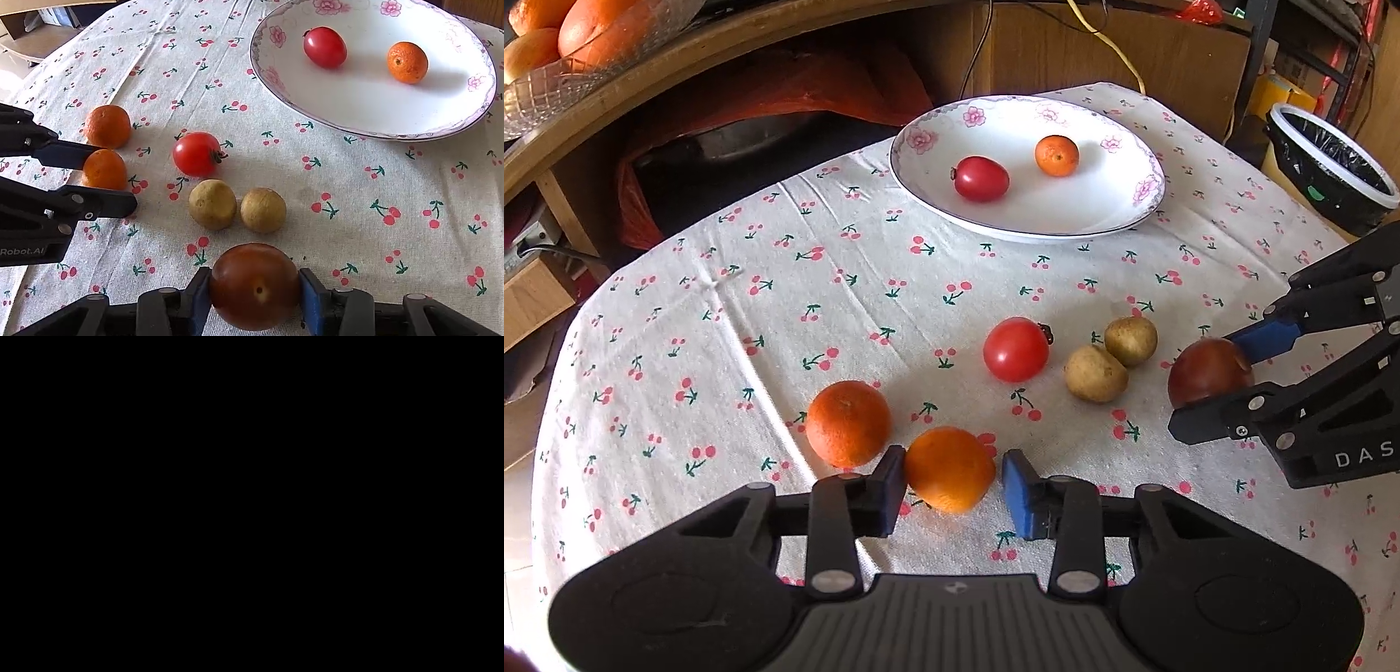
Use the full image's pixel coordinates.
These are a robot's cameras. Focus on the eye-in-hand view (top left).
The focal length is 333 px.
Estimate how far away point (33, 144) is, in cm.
16.9
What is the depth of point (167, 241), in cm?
19.1
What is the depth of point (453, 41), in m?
0.216
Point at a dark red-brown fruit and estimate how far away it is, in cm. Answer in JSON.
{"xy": [255, 285], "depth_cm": 12.1}
